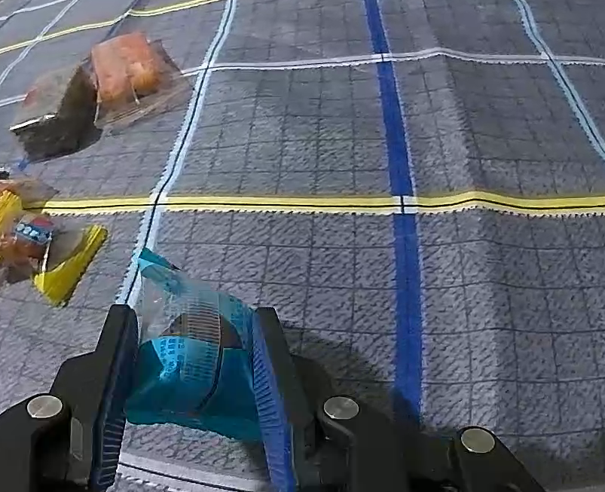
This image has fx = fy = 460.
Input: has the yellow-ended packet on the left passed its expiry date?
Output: Can't tell, no readable date is visible on it.
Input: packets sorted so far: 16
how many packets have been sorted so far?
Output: 16 packets
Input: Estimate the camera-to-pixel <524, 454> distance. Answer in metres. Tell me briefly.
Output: 0.120 meters from the camera.
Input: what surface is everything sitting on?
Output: Grey checked cloth with coloured stripes
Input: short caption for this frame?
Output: Gripper holding a teal snack packet
